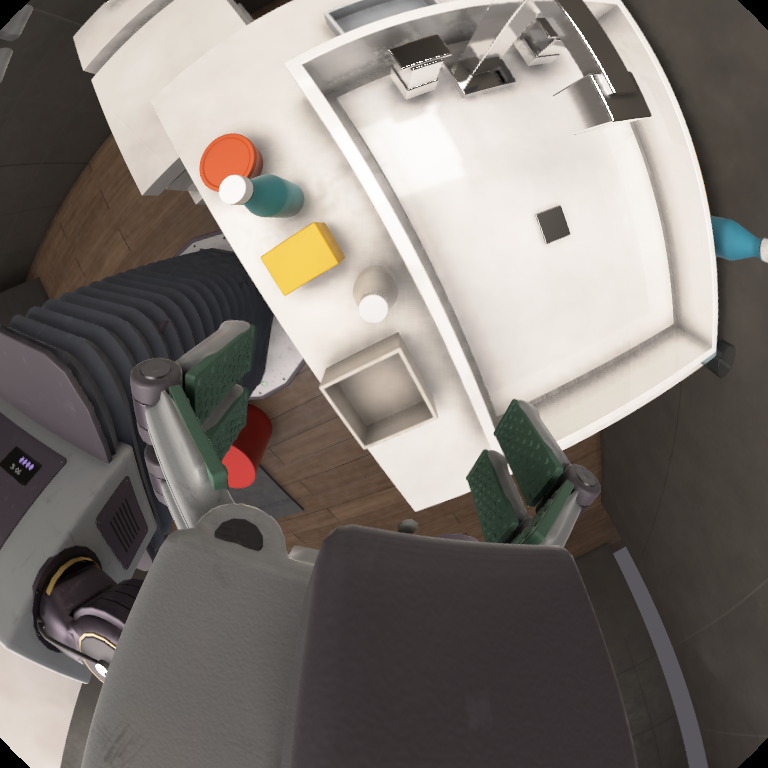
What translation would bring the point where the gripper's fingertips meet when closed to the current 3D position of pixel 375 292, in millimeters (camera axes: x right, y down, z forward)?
(-4, -97, 148)

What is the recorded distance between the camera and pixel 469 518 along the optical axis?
176.1 cm

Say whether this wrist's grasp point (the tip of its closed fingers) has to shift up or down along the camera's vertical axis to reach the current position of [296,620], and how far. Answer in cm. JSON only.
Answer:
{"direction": "down", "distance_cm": 2.0}

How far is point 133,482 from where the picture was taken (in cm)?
30.1

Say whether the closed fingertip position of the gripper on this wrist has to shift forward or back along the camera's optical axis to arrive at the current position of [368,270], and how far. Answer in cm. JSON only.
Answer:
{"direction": "forward", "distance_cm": 20.7}

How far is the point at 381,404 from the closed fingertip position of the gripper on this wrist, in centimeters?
34.3

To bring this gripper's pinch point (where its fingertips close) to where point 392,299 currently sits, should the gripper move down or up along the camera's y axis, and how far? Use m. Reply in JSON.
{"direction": "up", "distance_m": 0.103}

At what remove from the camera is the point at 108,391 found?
10.35 inches

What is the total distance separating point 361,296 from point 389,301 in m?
0.030

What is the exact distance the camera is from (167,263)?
0.574m

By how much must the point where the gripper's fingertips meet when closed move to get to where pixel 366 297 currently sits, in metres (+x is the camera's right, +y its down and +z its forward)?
(-0.012, -0.091, 0.142)

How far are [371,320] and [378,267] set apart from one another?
0.108 metres

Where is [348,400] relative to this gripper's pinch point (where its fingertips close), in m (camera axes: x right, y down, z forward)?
(-0.049, 0.012, 0.336)

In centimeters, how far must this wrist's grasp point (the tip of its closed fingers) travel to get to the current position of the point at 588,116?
26.4

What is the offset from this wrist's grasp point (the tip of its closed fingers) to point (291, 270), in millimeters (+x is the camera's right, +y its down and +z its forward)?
(-99, -139, 189)

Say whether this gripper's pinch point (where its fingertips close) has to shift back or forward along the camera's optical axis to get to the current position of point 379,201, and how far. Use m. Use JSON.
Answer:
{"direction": "forward", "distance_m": 0.125}

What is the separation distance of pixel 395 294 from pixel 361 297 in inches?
2.22

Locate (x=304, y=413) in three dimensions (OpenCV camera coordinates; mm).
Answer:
(-358, 133, 1382)

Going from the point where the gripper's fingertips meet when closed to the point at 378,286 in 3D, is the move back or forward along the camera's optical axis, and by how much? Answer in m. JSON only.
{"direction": "forward", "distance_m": 0.173}

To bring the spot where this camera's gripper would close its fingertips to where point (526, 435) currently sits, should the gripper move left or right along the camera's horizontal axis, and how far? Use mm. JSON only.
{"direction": "right", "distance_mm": 61}
